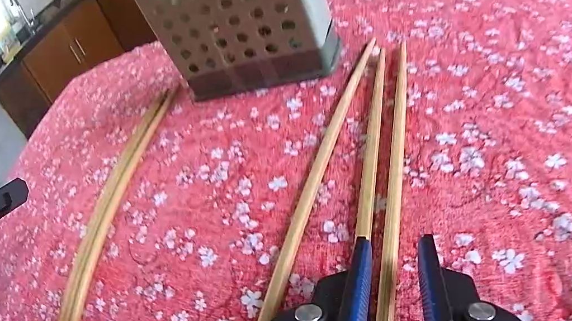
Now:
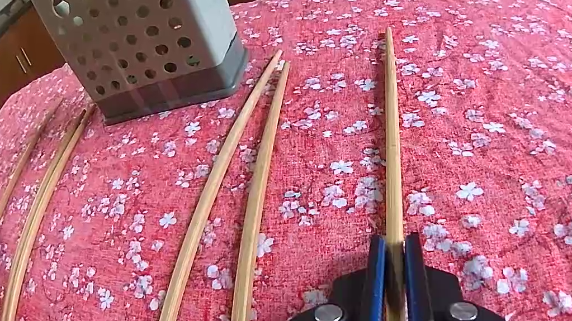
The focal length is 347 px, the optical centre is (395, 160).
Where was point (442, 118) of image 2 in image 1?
[527, 100]
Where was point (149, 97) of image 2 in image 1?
[246, 75]
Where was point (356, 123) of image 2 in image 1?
[454, 102]
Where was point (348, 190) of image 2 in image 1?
[454, 158]
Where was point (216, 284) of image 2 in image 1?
[332, 238]
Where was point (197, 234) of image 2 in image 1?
[312, 195]
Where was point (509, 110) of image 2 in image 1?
out of view
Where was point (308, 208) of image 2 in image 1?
[419, 172]
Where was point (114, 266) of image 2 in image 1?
[218, 226]
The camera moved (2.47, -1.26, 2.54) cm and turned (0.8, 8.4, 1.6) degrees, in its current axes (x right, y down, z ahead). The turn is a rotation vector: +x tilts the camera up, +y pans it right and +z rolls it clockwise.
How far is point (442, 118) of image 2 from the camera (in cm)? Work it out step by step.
In image 1: (527, 100)
Lens distortion: too large to triangulate
Depth ≈ 17.9 cm
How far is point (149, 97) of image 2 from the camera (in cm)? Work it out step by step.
In image 1: (246, 75)
Lens distortion: too large to triangulate
Depth ≈ 19.4 cm
